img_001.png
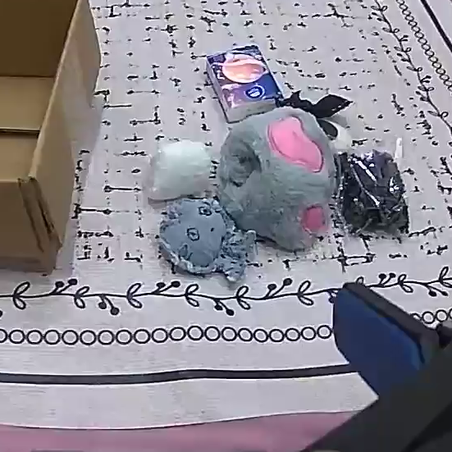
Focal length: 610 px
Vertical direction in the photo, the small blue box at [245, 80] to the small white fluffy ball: down.
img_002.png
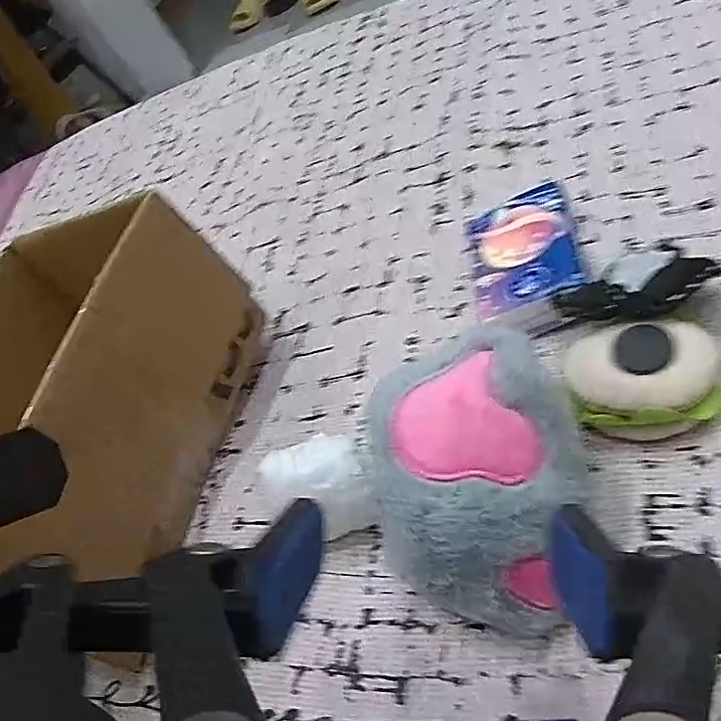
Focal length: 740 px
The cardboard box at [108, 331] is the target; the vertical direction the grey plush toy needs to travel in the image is up.
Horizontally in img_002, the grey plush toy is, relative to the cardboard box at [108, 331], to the right.
